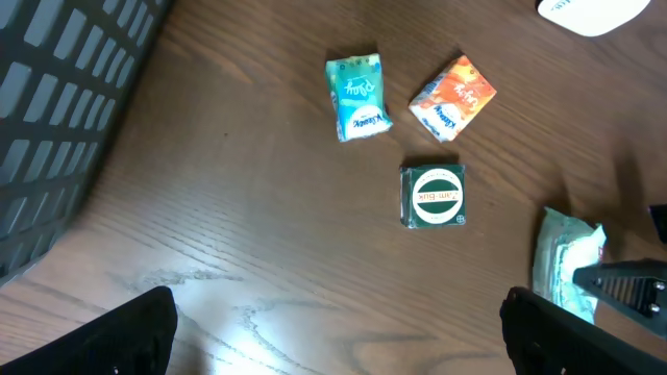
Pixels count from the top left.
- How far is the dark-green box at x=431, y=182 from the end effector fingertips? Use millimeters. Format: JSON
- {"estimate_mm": 266}
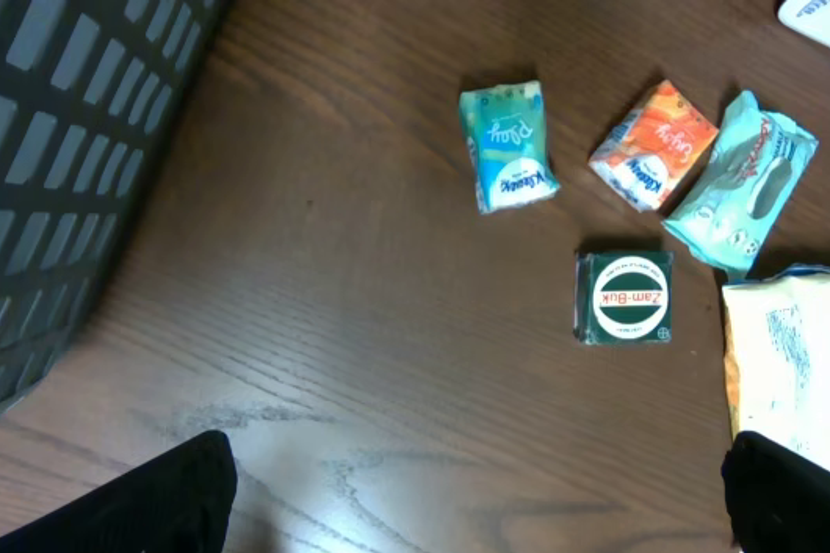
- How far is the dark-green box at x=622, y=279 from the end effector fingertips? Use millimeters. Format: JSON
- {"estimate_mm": 266}
